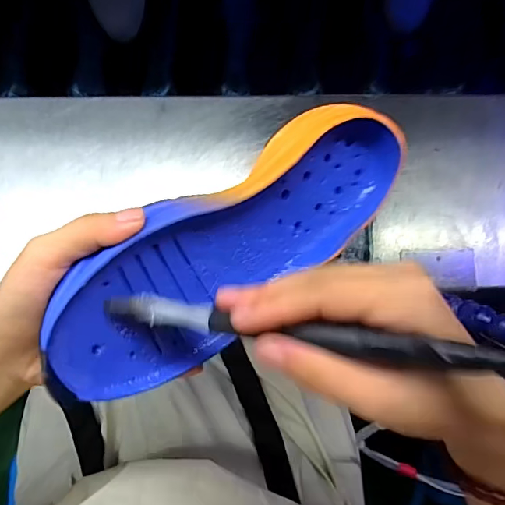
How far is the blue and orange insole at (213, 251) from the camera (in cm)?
26.4
